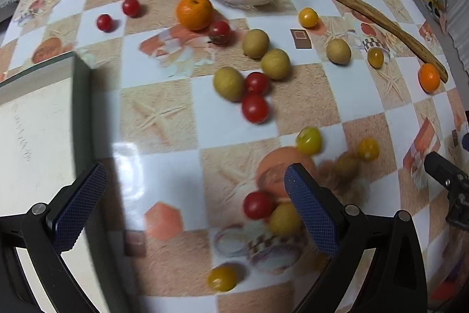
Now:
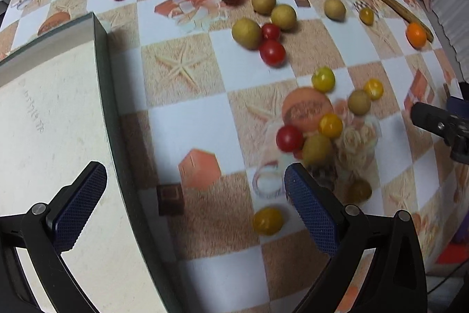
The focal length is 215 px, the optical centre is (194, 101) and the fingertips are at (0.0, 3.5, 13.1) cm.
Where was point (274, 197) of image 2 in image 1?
[235, 256]
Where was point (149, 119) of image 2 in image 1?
[120, 167]
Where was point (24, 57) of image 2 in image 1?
[16, 85]
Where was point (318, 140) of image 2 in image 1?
[288, 212]
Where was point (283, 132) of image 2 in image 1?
[251, 198]
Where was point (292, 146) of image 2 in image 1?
[259, 214]
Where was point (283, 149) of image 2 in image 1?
[249, 216]
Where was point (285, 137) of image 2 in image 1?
[253, 203]
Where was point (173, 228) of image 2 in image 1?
[135, 268]
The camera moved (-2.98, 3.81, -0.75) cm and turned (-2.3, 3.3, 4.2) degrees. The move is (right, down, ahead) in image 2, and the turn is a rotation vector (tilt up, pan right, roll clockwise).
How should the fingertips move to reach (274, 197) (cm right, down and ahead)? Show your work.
Match in image 1: (235, 256)
Lens distortion: noticeable, but triangulation still works here
Without the rotation = (235, 256) rotated by (2.3, -3.3, -4.2) degrees = (232, 239)
Disparity in x = 232 - 274 = -42 px
Pixels from centre = 232 - 194 = 38 px
Depth = (focal length × move right - pixels from centre × move ahead) / disparity = (215 × (-2.98) - 38 × (-0.75)) / (-42) = (-640.7 - (-28.5)) / (-42) = -612.2 / (-42) = 14.6 cm
Right of the camera ≈ 6.2 cm
Down from the camera ≈ 7.4 cm
Offset = (right, down, depth) - fingertips = (6.2, 7.4, 14.6) - (0.0, 3.5, 13.1) = (6.2, 3.9, 1.5) cm
If I closed now, would that point be between the fingertips? no
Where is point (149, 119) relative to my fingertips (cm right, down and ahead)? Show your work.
Match in image 1: (120, 167)
Lens distortion: too large to triangulate
Depth by eye ≈ 17.2 cm
Right of the camera = (x - centre x) × depth / focal length = (149 - 194) × 17.2 / 215 = -3.6 cm
Down from the camera = (y - centre y) × depth / focal length = (119 - 101) × 17.2 / 215 = 1.4 cm
Offset = (right, down, depth) - fingertips = (-3.6, 1.4, 17.2) - (0.0, 3.5, 13.1) = (-3.6, -2.1, 4.1) cm
If I closed now, would that point be between the fingertips? no
